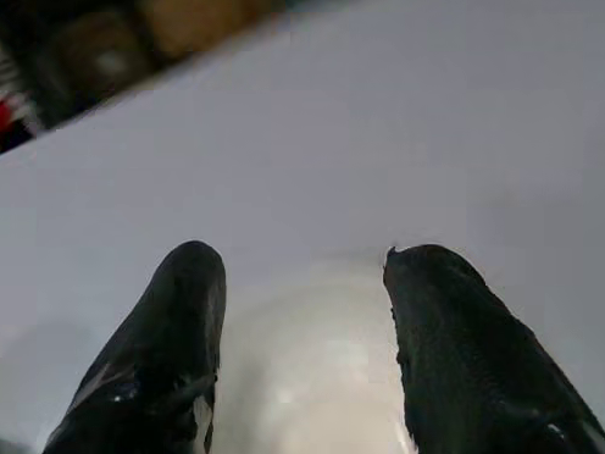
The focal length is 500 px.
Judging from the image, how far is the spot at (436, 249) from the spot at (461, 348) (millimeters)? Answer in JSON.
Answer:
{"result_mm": 38}
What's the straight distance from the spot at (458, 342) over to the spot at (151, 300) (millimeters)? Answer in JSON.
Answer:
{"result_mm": 45}
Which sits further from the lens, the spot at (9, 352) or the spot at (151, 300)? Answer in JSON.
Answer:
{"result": "spot at (9, 352)"}
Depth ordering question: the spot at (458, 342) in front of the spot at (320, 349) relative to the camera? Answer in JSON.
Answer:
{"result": true}
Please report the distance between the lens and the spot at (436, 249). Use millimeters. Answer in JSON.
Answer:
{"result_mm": 105}
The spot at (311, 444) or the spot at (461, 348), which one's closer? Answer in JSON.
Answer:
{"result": "spot at (461, 348)"}
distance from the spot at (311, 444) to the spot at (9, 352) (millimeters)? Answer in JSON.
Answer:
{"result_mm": 246}
